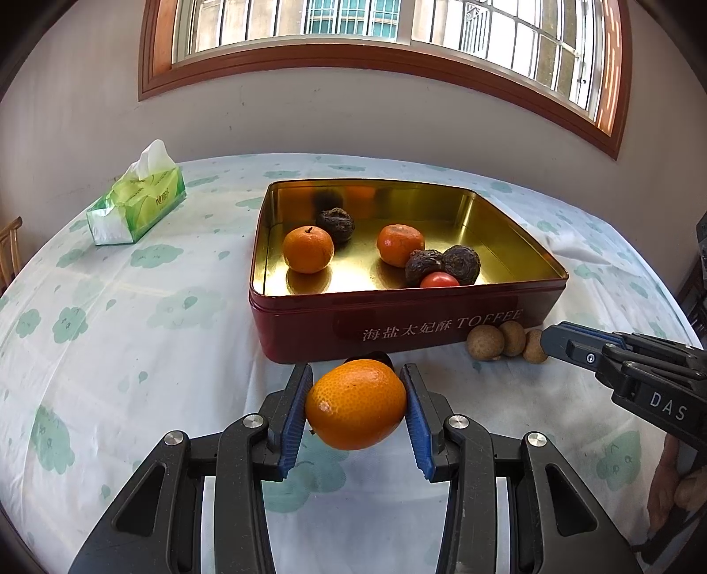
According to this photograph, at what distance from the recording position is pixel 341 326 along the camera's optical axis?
14.2 cm

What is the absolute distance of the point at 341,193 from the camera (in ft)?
0.89

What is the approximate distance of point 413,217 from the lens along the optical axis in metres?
0.30

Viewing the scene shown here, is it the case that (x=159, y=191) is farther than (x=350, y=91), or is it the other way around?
(x=350, y=91)

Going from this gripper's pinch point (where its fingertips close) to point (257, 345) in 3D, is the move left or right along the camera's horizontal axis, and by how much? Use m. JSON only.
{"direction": "left", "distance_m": 0.062}

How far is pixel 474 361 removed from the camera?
0.17 meters

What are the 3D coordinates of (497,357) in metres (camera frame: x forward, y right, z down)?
(0.166, 0.098, 0.041)

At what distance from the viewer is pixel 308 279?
21.4 centimetres

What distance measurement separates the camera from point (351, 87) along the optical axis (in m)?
0.51

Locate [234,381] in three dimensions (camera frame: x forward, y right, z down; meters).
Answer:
(0.142, -0.070, 0.048)

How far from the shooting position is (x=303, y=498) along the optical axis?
0.328 ft

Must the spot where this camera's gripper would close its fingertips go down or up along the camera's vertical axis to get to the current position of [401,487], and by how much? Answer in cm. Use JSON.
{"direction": "down", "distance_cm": 5.6}

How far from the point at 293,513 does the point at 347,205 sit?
0.899ft

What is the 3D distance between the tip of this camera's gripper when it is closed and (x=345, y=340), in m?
0.02

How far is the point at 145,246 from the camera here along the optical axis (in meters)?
0.24

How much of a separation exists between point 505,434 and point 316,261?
177 millimetres

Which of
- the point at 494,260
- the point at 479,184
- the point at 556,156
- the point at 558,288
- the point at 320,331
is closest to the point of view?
the point at 320,331

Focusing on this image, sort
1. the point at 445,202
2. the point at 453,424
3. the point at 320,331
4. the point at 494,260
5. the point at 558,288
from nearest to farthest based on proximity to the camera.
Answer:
the point at 453,424 → the point at 320,331 → the point at 558,288 → the point at 494,260 → the point at 445,202

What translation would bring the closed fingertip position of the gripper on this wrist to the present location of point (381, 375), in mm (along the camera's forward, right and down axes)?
(-29, 10, -5)

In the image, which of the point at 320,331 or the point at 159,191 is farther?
the point at 159,191

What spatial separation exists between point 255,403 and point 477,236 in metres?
0.29

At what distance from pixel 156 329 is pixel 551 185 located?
38.03 inches

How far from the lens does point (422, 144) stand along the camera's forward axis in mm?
603

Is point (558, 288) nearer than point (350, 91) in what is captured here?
Yes

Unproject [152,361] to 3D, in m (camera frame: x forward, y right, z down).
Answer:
(0.141, -0.135, 0.042)

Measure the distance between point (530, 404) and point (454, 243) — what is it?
7.63 inches

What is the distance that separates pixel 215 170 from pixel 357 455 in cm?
53.1
